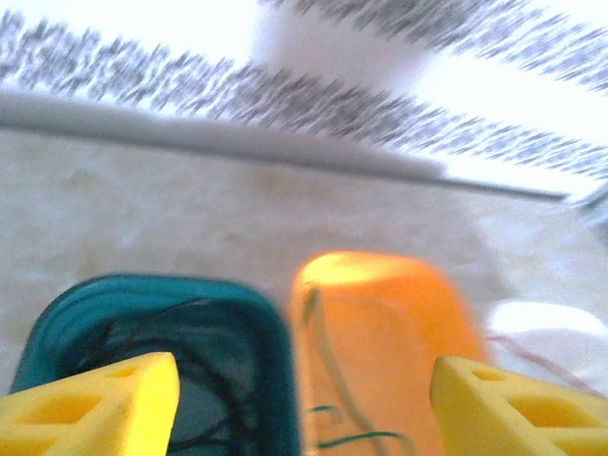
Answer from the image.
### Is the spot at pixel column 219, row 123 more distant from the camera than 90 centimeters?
no

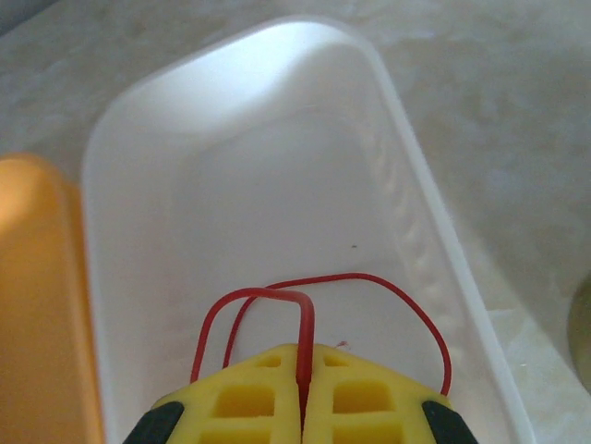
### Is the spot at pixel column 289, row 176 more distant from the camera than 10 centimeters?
yes

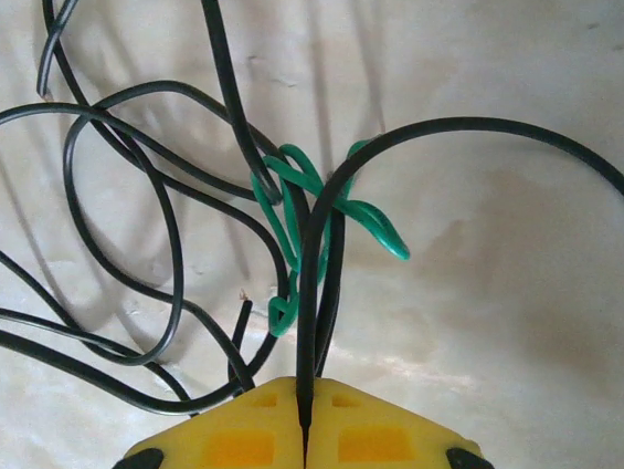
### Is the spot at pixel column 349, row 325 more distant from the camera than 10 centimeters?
yes

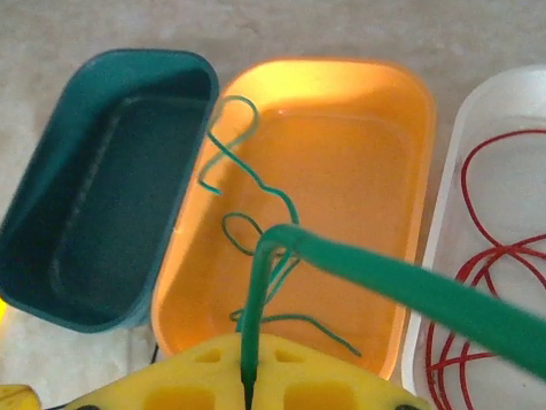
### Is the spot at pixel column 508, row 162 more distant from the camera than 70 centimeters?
no

